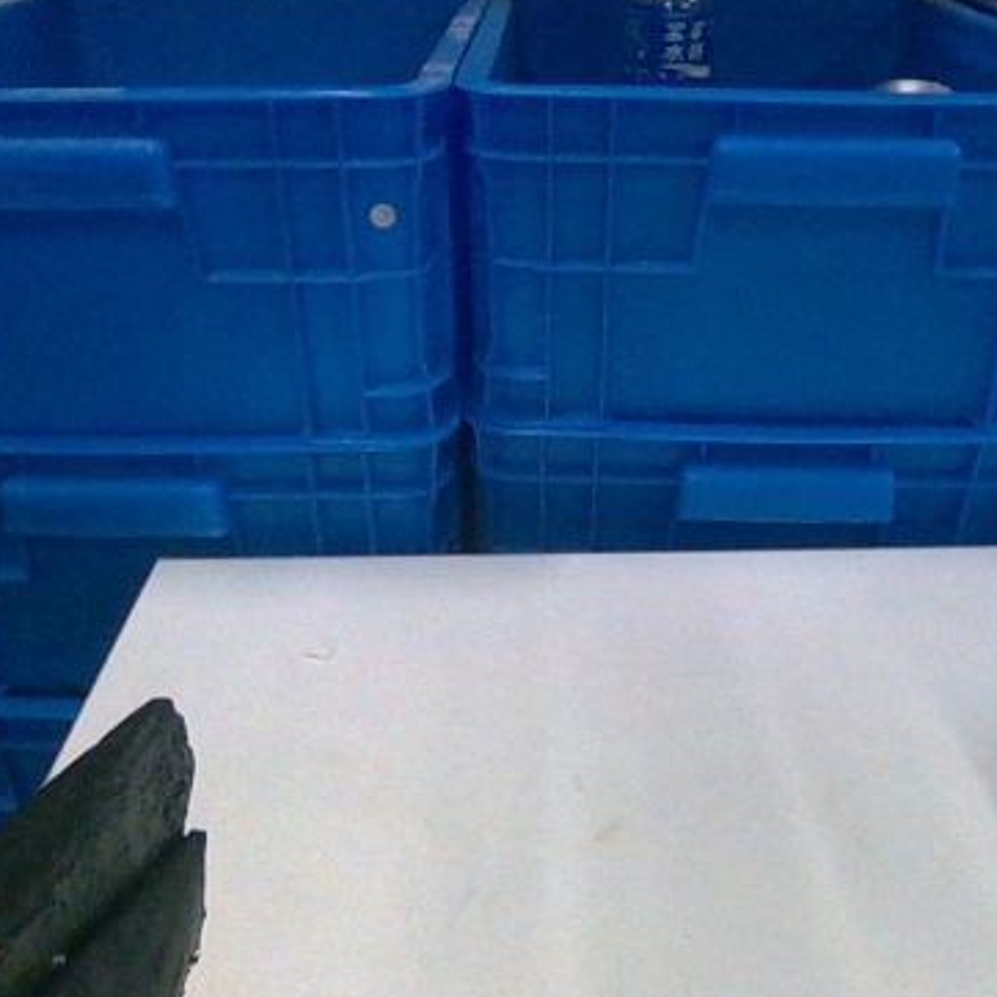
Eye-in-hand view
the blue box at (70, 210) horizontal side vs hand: left
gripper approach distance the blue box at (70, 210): 379 millimetres
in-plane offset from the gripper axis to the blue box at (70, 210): left by 206 millimetres; down by 63 millimetres
